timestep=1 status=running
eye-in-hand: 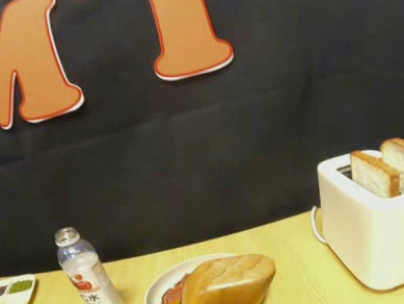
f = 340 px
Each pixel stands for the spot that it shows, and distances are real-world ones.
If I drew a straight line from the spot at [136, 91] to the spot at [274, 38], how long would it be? 0.311m
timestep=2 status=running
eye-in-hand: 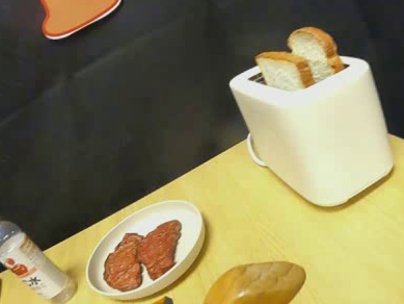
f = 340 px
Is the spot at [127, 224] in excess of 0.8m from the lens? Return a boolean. false
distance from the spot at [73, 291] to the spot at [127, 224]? 0.158m
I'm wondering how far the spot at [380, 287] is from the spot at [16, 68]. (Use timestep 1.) 0.790m
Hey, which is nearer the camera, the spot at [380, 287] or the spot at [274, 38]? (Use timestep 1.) the spot at [380, 287]
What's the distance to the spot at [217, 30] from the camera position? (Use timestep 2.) 0.621m
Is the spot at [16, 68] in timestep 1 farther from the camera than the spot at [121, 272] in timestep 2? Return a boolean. true
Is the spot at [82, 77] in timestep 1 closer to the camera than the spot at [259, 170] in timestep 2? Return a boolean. false
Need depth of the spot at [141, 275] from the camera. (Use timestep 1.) 0.614m
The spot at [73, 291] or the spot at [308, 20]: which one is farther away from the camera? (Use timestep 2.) the spot at [308, 20]
